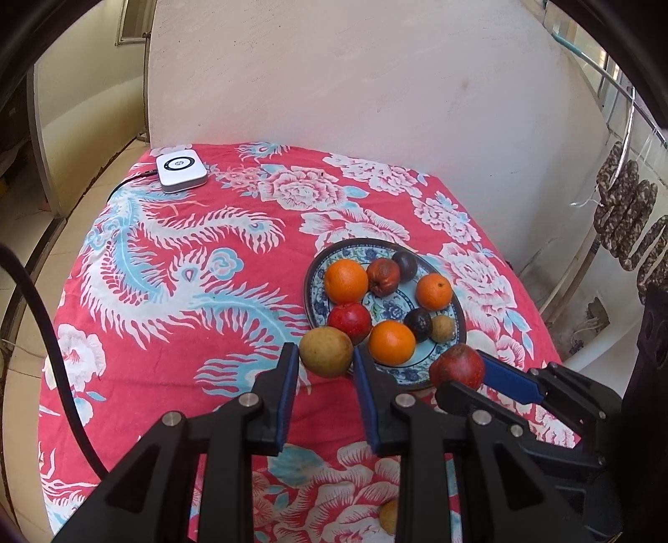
Camera-to-surface at (418,412) range? (Unit: millimetres) No need to be exact. Digits only. 71
Please report the distance between the lens and the surface at (258,485). (Unit: millimetres) No need to be exact. Digits only. 111
How far away from the viewer does the surface at (268,205) sit? (Unit: millimetres) No need to be exact. Digits only. 268
depth of the surface at (346,395)
(Unit: millimetres) No need to be exact. Digits only. 161
I want to know how far the surface at (151,340) is from the camera. (Unit: millimetres) No need to be exact. Digits only. 149
Is the surface at (488,130) nearer the camera than the surface at (136,153) is? yep
Please compute the straight-line distance between the surface at (151,340) and the surface at (268,205). (Unit: millimetres) No need to be exact. Digits only. 184
